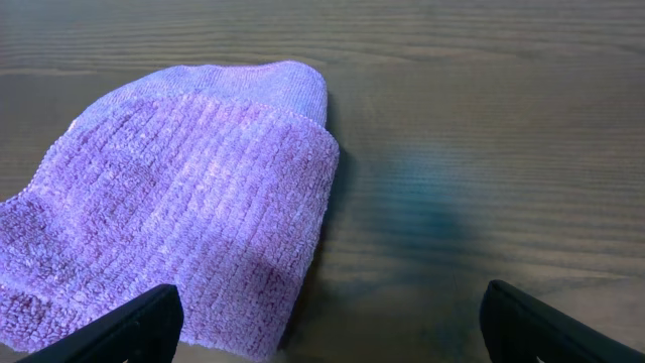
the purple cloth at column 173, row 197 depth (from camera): 6.4 inches.
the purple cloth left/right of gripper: Left.
